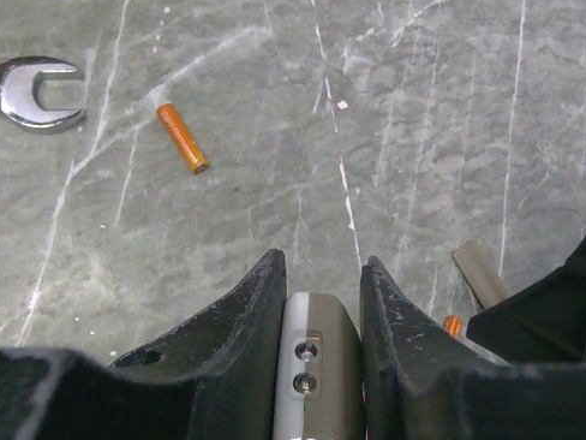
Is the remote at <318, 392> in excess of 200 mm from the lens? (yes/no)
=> No
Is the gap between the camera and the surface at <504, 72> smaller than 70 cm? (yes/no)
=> Yes
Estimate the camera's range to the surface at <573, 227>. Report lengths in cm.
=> 39.0 cm
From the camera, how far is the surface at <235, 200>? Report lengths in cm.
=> 32.2 cm
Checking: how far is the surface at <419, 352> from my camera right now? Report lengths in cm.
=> 8.0 cm
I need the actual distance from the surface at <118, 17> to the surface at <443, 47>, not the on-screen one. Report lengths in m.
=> 0.234 m
